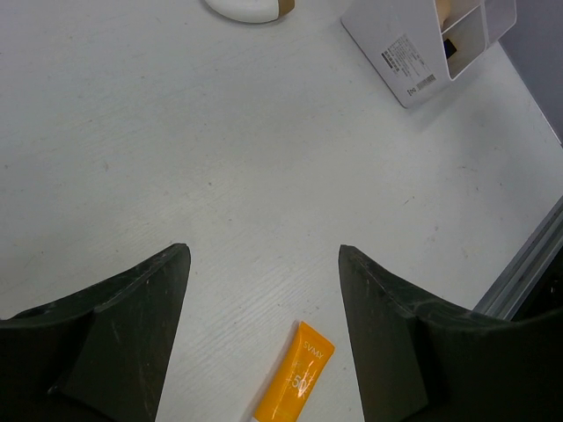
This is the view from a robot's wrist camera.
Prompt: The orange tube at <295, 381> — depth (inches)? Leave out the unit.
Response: 11.8

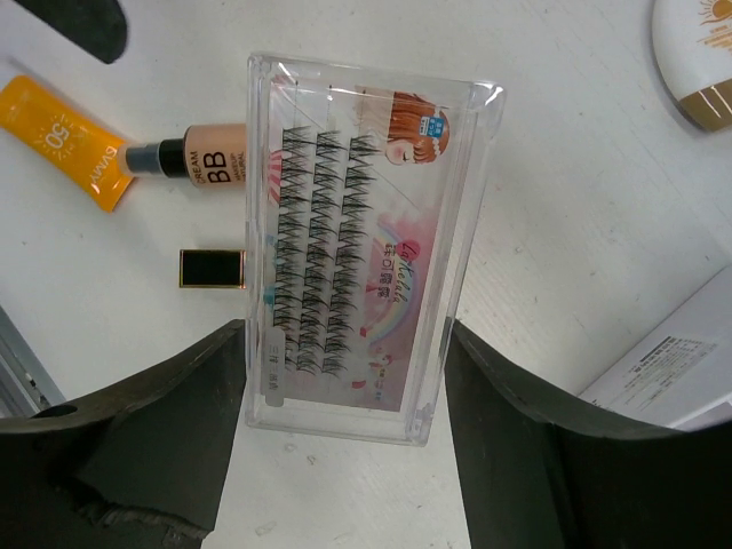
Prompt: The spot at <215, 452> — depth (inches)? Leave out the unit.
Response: 4.4

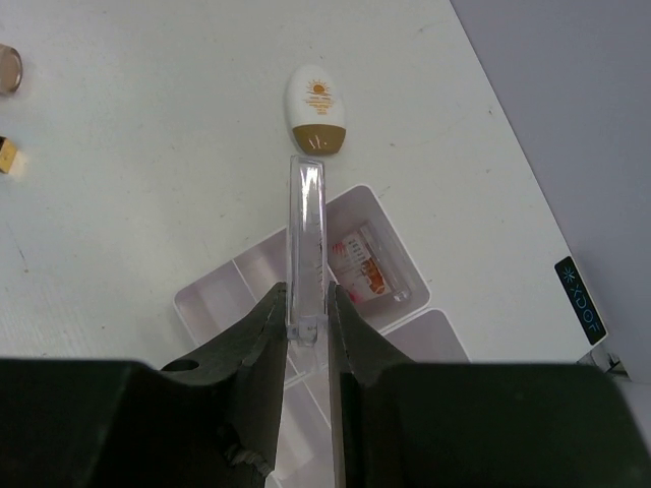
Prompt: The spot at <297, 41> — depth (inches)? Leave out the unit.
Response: 16.9

